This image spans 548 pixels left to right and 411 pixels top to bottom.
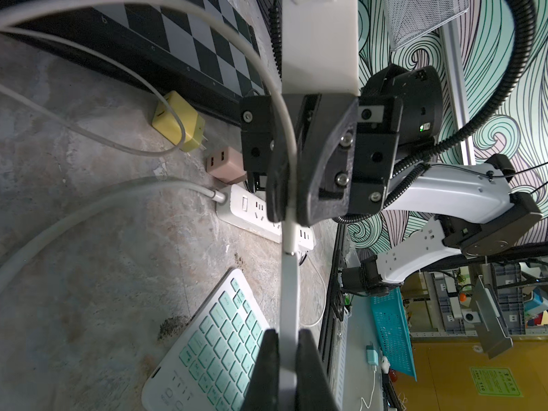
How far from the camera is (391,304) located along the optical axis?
0.81 m

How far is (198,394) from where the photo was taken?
0.21 meters

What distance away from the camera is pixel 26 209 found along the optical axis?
15.1 centimetres

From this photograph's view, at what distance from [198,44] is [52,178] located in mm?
209

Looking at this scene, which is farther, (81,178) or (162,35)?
(162,35)

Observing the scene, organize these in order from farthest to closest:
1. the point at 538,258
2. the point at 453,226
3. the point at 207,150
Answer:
the point at 538,258, the point at 453,226, the point at 207,150

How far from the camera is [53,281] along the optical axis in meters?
0.15

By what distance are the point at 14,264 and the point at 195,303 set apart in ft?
0.44

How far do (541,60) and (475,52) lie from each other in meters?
0.15

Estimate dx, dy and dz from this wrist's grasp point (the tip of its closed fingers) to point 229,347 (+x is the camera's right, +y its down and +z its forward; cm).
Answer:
(-5.2, 9.4, 15.9)

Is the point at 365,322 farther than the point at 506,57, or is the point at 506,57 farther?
the point at 365,322

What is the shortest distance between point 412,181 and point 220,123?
270 mm

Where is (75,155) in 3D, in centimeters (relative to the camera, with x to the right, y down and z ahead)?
(-14.8, -3.5, 18.1)

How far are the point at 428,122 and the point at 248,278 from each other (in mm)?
263

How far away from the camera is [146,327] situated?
0.19m

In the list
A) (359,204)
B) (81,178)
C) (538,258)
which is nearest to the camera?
(359,204)

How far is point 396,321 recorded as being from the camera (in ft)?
2.65

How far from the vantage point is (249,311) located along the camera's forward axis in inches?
11.47

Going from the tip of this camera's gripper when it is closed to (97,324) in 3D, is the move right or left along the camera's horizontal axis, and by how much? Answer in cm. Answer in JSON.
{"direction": "left", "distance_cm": 12.7}

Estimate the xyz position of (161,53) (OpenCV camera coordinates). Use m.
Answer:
(-0.106, -0.136, 0.227)

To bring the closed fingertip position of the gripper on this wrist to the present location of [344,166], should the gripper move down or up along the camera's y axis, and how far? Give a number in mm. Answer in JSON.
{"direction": "up", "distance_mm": 73}

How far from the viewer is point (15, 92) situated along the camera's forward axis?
0.16 m

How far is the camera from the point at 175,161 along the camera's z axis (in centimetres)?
25.9

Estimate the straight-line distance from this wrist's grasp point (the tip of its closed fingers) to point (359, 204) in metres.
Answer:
0.10

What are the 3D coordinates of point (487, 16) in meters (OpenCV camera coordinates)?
(0.518, -0.429, 0.540)

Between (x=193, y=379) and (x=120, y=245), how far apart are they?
12.9 cm
